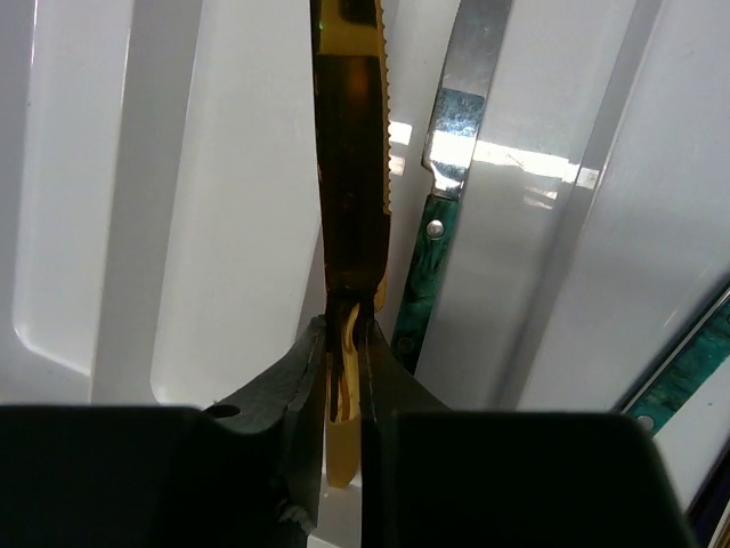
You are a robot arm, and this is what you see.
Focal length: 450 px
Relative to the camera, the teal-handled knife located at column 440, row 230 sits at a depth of 166 millimetres.
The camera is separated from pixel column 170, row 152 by 195 millimetres.
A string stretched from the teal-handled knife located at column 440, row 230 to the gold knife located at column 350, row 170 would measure 68 millimetres.
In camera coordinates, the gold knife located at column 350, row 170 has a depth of 106 millimetres.
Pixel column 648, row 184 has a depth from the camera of 150 millimetres.
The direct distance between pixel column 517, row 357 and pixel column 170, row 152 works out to 169 millimetres.
